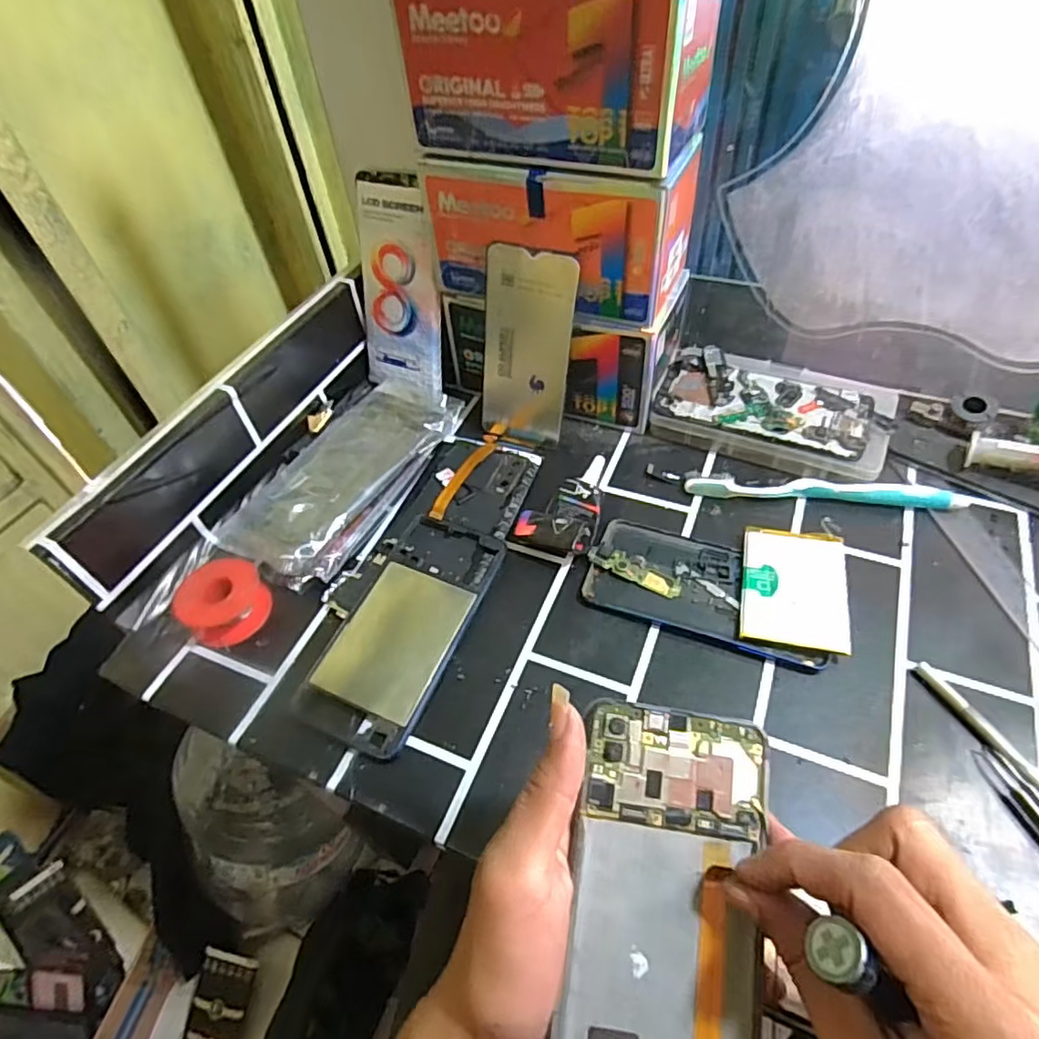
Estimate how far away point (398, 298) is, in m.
0.513
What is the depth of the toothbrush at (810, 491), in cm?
44.4
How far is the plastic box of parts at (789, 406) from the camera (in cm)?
49.2
